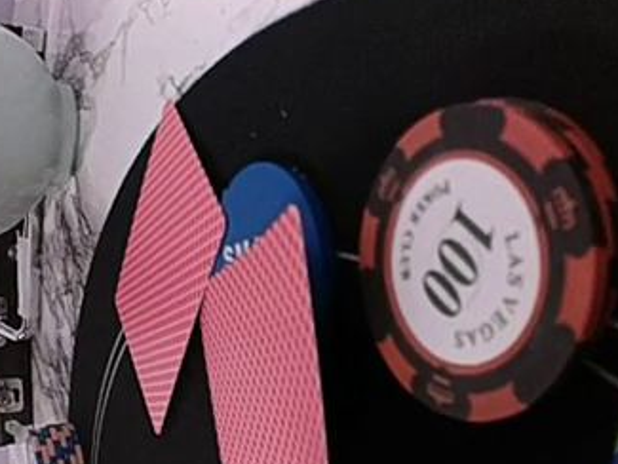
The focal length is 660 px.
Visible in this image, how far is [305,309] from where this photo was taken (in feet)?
0.392

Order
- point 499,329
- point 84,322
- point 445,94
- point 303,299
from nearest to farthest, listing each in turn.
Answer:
point 499,329 → point 445,94 → point 303,299 → point 84,322

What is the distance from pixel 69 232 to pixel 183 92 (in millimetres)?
157

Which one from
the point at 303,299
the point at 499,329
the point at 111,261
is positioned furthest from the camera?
the point at 111,261

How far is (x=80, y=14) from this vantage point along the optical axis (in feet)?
1.016

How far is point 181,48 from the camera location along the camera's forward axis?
19.5cm

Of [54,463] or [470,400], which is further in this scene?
[54,463]

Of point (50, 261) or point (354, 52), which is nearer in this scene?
point (354, 52)

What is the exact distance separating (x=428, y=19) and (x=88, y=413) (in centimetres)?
25.0

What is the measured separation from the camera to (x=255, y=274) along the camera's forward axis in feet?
0.448

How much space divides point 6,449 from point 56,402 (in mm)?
383

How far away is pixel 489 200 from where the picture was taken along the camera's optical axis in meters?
0.076

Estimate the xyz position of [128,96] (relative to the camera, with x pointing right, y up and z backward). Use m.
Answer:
(-0.068, 0.051, -0.238)

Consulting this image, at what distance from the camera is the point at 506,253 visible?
0.073 meters

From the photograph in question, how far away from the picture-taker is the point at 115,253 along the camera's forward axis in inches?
9.46

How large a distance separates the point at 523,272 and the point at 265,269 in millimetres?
70

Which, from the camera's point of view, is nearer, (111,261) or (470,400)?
(470,400)

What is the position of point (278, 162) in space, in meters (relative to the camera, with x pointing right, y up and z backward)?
(-0.007, 0.015, -0.141)

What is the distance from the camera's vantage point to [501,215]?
7.4 cm

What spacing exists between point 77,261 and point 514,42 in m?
0.264

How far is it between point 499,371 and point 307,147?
7.1 cm

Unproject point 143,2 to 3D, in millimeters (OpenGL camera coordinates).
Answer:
(-61, 84, -227)

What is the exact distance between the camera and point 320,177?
0.421 feet
